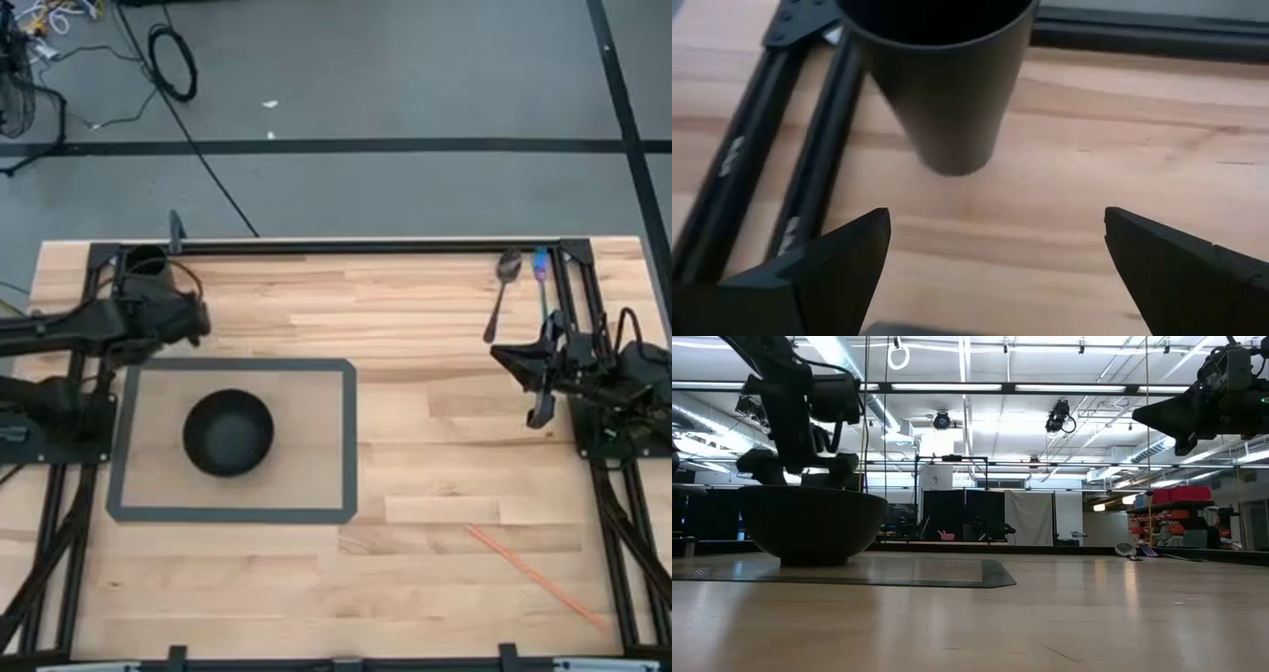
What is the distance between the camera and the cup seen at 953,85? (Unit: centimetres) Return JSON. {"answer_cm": 11.8}
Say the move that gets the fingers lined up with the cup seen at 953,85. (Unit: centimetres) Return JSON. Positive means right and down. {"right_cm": -1.8, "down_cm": -4.6}
